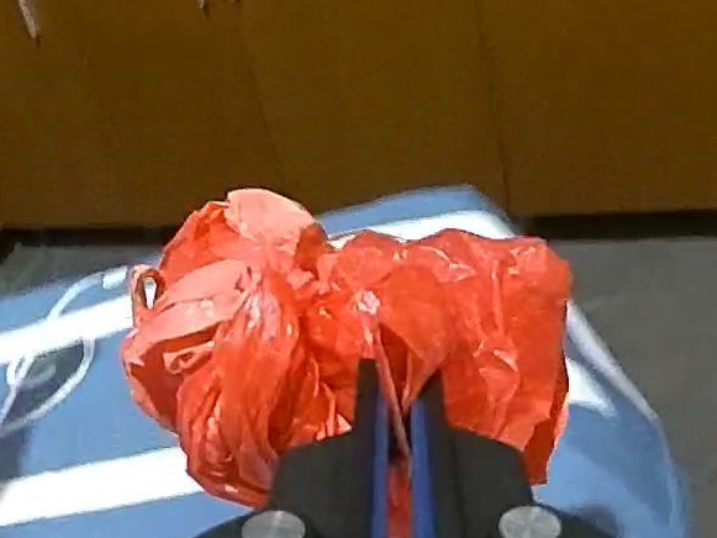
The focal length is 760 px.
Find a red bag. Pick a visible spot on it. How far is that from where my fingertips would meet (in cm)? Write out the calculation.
Where the fingertips would meet: pixel (403, 405), depth ≈ 12.9 cm
Red bag: pixel (247, 346), depth ≈ 13.6 cm
Forward = object depth - fingertip depth = 13.6 - 12.9 = 0.7 cm
Right of the fingertips ≈ -2.9 cm
Down from the fingertips ≈ -0.9 cm
Distance = √(forward² + right² + down²) = √(0.7² + (-2.9)² + (-0.9)²) = 3.1 cm
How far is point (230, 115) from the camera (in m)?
1.228
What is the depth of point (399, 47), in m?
1.085
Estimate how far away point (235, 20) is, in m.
1.126
